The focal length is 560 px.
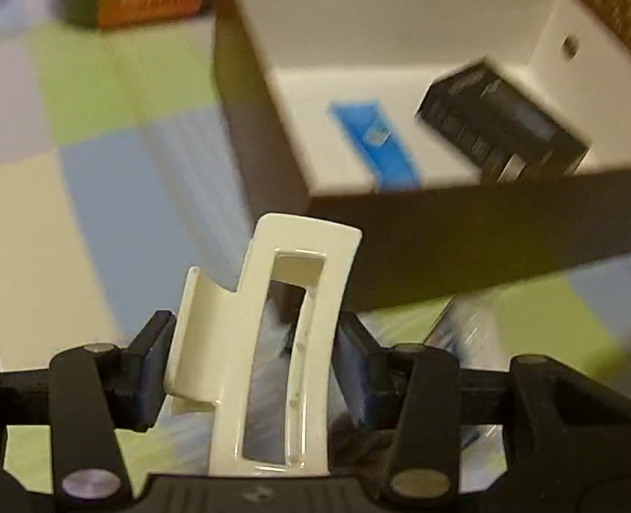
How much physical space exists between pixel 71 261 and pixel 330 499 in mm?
305

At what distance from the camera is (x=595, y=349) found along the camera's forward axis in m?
0.36

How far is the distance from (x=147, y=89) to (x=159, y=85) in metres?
0.01

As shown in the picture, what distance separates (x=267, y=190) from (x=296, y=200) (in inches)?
2.04

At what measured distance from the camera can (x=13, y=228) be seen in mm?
329

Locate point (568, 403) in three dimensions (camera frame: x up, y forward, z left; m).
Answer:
(-0.027, 0.090, -0.045)

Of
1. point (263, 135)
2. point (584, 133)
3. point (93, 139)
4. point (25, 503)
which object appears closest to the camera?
point (25, 503)

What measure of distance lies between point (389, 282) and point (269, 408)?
0.317 ft

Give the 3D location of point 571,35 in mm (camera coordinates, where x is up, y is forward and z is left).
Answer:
(204, 473, -252)

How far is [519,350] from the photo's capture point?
0.35 m

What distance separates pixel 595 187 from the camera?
298 millimetres

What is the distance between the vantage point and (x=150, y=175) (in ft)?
1.24

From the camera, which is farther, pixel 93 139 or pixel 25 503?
pixel 93 139

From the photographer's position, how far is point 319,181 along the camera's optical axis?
399 mm

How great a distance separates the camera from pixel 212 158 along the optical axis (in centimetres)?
39.9

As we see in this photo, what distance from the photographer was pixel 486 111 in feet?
1.36

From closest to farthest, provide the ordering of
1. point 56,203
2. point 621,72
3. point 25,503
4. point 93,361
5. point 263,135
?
1. point 25,503
2. point 93,361
3. point 263,135
4. point 56,203
5. point 621,72

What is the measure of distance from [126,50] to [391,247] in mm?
319

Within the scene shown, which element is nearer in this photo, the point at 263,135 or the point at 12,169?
the point at 263,135

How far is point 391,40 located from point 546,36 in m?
0.17

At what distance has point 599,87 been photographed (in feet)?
1.49

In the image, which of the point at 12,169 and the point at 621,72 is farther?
the point at 621,72

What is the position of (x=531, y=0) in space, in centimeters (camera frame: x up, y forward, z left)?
(23.7, 47.0, -21.3)
